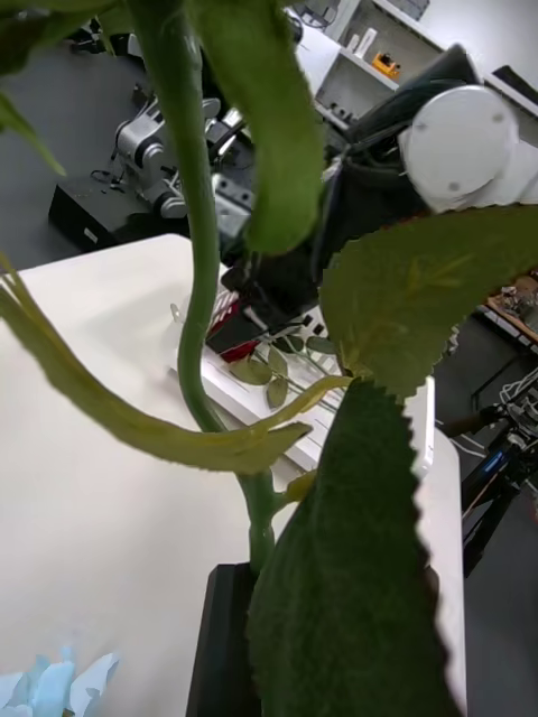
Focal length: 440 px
Quick one: depth of the surface at (x=150, y=280)? Tell me briefly.
Answer:
I'd say 73 centimeters.
farther from camera: the surface at (x=508, y=569) or the surface at (x=205, y=478)? Tell me briefly.
Answer:
Probably the surface at (x=508, y=569).
what depth is the surface at (x=436, y=566) at
Tell me briefly.
Answer:
About 59 centimeters.
